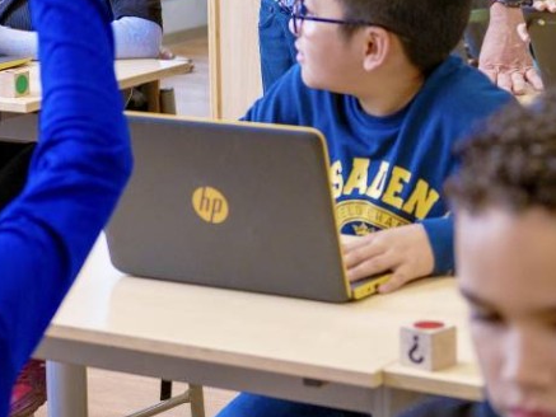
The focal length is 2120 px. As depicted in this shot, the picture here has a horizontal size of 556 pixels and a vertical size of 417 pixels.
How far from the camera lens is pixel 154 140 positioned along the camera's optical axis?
2.22 meters

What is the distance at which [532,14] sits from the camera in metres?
3.16

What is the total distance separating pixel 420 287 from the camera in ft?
7.48

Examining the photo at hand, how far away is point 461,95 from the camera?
237 cm

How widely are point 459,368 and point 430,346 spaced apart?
1.5 inches

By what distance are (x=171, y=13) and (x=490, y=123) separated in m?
6.08

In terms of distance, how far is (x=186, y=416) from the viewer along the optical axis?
3.93 metres

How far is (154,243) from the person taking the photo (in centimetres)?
232

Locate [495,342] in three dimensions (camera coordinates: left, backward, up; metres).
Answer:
(-0.13, -1.29, -0.08)

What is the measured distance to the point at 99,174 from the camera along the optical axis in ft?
5.45

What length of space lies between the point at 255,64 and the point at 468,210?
418 cm

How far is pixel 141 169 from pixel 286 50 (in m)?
1.30

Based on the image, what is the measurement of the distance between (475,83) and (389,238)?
0.24 metres

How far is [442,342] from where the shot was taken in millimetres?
1959

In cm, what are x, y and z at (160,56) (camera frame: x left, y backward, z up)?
(23, -410, 30)

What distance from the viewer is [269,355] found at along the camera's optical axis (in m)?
2.03

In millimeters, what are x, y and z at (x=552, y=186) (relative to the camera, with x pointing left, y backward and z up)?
(-162, -1264, 13)
